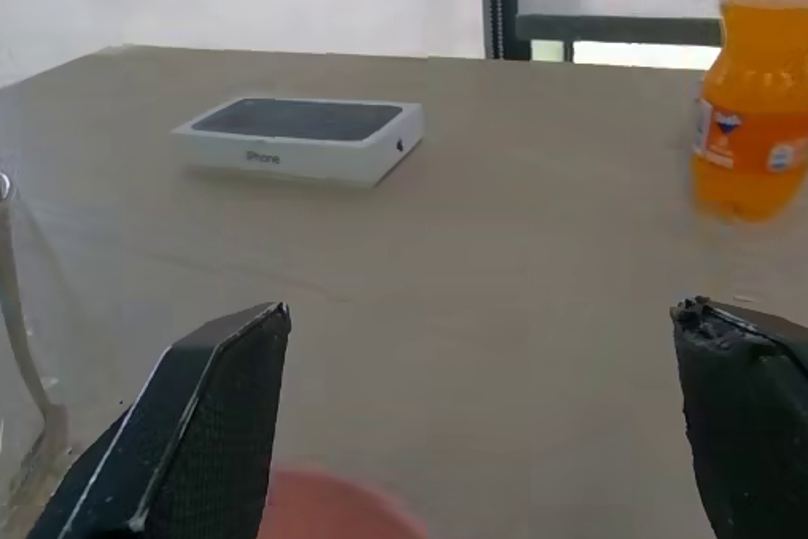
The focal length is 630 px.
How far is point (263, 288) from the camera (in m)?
0.359
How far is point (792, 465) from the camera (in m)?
0.067
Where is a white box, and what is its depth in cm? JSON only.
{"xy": [326, 140], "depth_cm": 44.2}
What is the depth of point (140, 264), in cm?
39.3
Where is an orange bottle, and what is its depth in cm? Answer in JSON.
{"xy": [783, 2], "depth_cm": 29.8}
